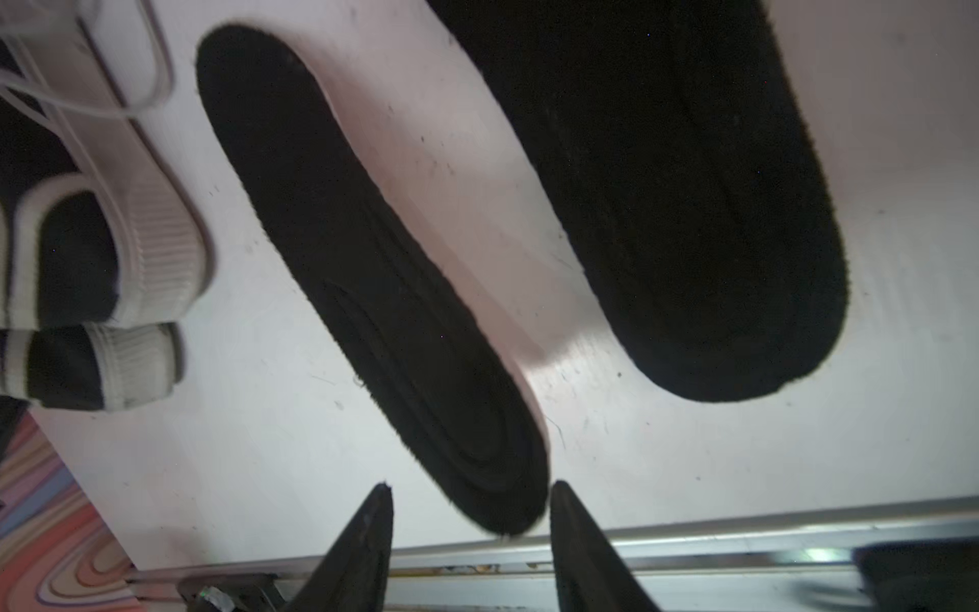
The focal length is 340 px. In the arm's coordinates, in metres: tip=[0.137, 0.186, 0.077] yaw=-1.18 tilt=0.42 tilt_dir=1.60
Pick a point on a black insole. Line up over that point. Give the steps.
Black insole: at (392, 311)
Spot straight below the gripper: (535, 377)
Error right in the image ≈ -0.064 m
Error up in the image ≈ 0.026 m
Image right, in the arm's axes = (cos(yaw), sin(yaw)) = (cos(-1.18), sin(-1.18)) = (0.381, -0.925)
Image up, in the arm's axes = (-sin(yaw), cos(yaw)) = (0.925, 0.381)
Move = error right × image right + error up × image up = -0.064 × (0.381, -0.925) + 0.026 × (0.925, 0.381) = (0.000, 0.069) m
Target = tip + move = (0.137, 0.186) + (0.000, 0.069) = (0.137, 0.255) m
Distance to move = √(0.000² + 0.069²) = 0.069 m
Already lined up (within 0.02 m)? 0.069 ≥ 0.02, so no
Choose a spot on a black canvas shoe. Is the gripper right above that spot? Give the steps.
Black canvas shoe: at (89, 366)
Spot straight below the gripper: (535, 377)
Error right in the image ≈ -0.269 m
Error up in the image ≈ -0.025 m (as if seen from straight overhead; perspective puts the point's pixel above the landing spot)
Image right, in the arm's axes = (cos(yaw), sin(yaw)) = (cos(-1.18), sin(-1.18)) = (0.381, -0.925)
Image up, in the arm's axes = (-sin(yaw), cos(yaw)) = (0.925, 0.381)
Move = error right × image right + error up × image up = -0.269 × (0.381, -0.925) + (-0.025) × (0.925, 0.381) = (-0.126, 0.239) m
Target = tip + move = (0.137, 0.186) + (-0.126, 0.239) = (0.011, 0.425) m
Distance to move = √((-0.126)² + 0.239²) = 0.270 m
Lined up (within 0.02 m)? 0.270 ≥ 0.02, so no
